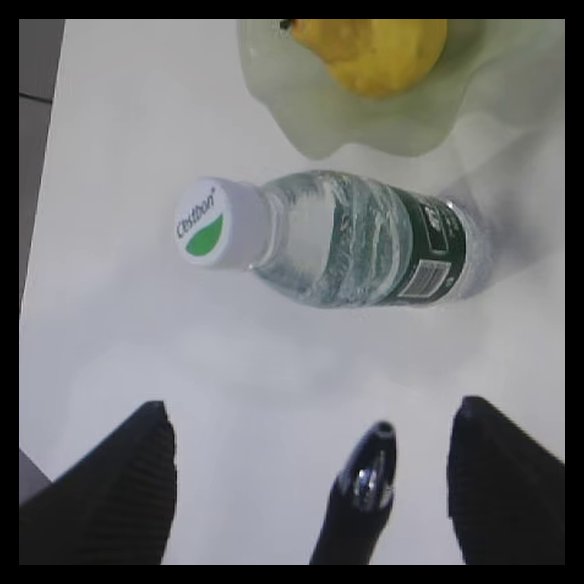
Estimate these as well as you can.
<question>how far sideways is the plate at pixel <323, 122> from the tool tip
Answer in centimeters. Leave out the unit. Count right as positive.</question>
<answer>+1.4</answer>
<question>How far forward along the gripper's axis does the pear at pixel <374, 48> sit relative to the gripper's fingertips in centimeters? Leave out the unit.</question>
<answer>23.1</answer>
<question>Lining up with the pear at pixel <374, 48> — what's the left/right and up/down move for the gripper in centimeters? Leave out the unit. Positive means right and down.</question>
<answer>(+3.9, -5.7)</answer>
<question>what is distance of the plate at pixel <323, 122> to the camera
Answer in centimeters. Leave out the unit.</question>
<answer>34.2</answer>
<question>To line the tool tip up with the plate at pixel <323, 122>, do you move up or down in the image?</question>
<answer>up</answer>
